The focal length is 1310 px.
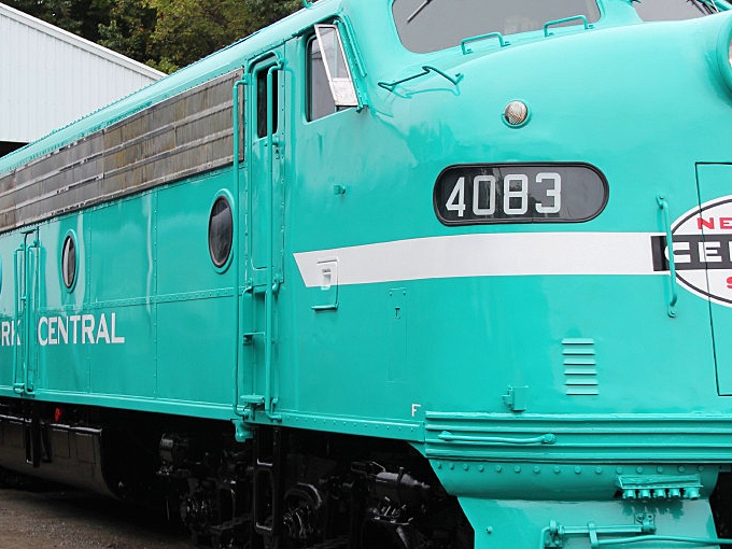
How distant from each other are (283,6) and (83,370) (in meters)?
28.5

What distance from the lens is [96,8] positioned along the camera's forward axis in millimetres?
48904

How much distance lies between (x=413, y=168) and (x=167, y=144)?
349 cm

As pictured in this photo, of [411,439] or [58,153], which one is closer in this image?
[411,439]

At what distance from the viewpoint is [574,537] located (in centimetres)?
605

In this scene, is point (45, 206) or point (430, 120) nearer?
point (430, 120)

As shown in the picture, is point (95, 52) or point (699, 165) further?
point (95, 52)

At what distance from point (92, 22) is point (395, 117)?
4482cm

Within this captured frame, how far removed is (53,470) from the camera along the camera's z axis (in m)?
12.5

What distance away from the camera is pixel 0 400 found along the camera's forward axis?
14.7m

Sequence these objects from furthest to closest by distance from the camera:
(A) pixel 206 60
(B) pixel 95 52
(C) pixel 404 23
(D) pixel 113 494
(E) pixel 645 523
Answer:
(B) pixel 95 52 → (D) pixel 113 494 → (A) pixel 206 60 → (C) pixel 404 23 → (E) pixel 645 523

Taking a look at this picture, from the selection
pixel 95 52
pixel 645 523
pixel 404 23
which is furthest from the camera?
pixel 95 52

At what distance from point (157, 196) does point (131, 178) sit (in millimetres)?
615

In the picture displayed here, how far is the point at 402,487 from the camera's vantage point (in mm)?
6780

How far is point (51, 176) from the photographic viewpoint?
12.4 m

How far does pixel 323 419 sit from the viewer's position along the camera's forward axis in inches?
285

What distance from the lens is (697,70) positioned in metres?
6.35

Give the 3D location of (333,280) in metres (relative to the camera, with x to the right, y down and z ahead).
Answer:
(-0.18, 0.03, 7.22)

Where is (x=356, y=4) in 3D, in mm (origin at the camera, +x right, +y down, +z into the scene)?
(-47, -1477, 7277)

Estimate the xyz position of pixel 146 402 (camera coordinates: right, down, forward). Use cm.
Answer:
(-158, 92, 956)

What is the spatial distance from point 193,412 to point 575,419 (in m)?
3.46

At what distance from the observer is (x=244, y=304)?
811 cm

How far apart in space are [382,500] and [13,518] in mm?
6761
